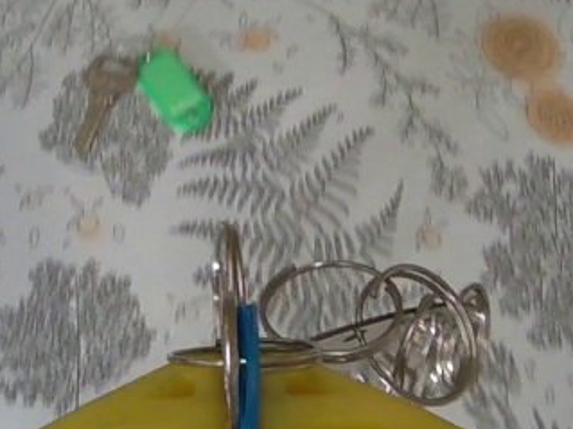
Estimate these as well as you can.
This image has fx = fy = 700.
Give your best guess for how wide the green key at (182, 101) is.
0.9 inches.
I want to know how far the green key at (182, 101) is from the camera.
12.6 inches.
